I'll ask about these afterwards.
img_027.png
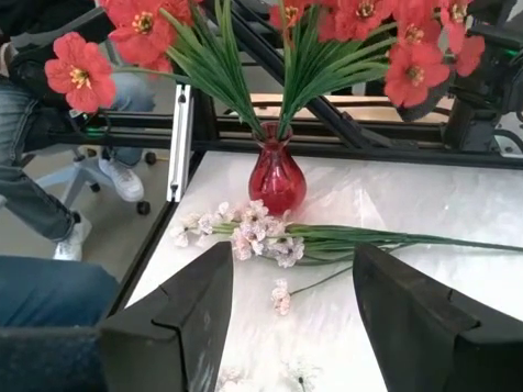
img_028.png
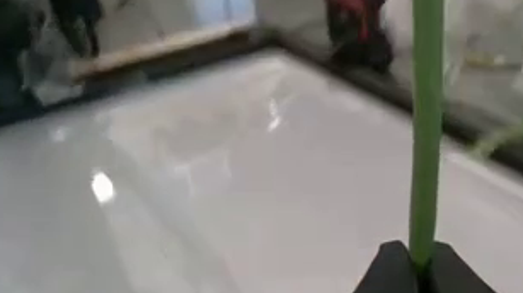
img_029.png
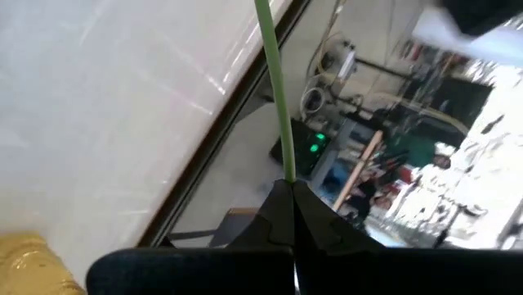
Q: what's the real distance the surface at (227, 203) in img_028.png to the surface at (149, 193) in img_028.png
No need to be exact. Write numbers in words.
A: eighty-six millimetres
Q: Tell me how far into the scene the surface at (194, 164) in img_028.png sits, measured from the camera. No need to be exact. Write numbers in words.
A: six hundred seven millimetres
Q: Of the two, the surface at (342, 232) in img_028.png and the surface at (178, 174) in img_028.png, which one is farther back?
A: the surface at (178, 174) in img_028.png
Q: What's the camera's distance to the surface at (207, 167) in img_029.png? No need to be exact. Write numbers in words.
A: four hundred eight millimetres
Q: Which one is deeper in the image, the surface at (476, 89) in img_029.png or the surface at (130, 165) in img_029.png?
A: the surface at (476, 89) in img_029.png
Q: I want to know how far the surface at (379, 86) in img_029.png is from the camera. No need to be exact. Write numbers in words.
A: two thousand nine hundred ninety-four millimetres
